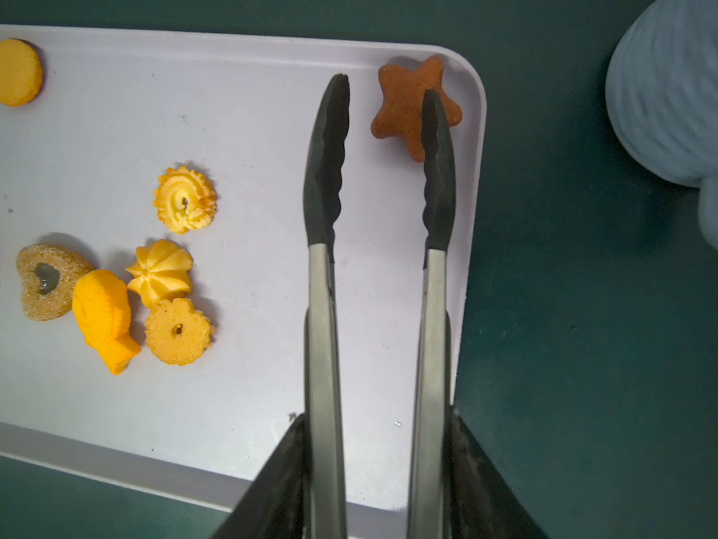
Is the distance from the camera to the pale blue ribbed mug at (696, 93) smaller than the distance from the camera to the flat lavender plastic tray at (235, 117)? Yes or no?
Yes
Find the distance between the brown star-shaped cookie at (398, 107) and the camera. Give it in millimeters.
167
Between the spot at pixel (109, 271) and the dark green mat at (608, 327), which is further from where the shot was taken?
spot at pixel (109, 271)
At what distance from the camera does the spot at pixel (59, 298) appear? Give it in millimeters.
215
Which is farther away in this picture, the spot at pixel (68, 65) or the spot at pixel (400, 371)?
spot at pixel (68, 65)
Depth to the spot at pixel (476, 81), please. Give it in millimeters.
174
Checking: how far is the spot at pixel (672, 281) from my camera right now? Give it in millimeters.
162
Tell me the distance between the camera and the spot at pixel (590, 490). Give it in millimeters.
168
